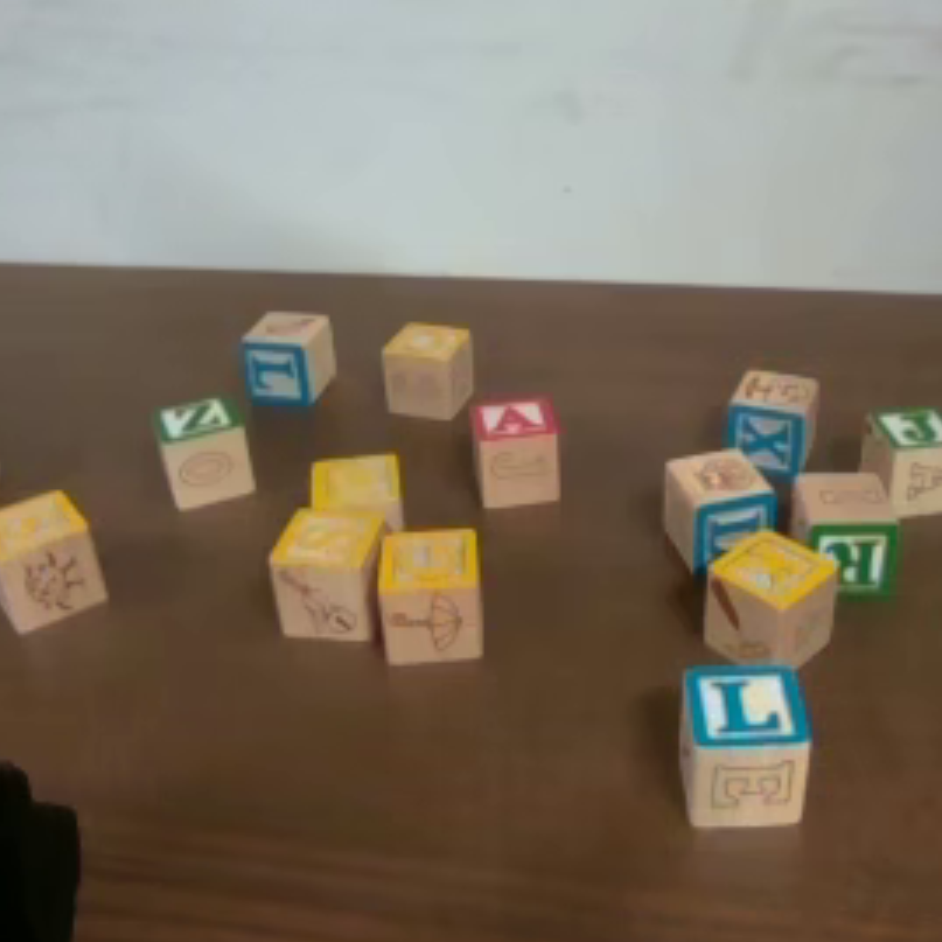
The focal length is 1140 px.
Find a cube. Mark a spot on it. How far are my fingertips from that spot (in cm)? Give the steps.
Where the fingertips would meet: pixel (596, 834), depth ≈ 9.5 cm
Cube: pixel (425, 579), depth ≈ 35.5 cm
Forward = object depth - fingertip depth = 35.5 - 9.5 = 26.0 cm
Right of the fingertips ≈ -5.4 cm
Down from the fingertips ≈ 1.6 cm
Distance = √(forward² + right² + down²) = √(26.0² + (-5.4)² + 1.6²) = 26.6 cm
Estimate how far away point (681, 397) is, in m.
0.52
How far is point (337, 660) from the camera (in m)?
0.37
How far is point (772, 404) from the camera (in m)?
0.45
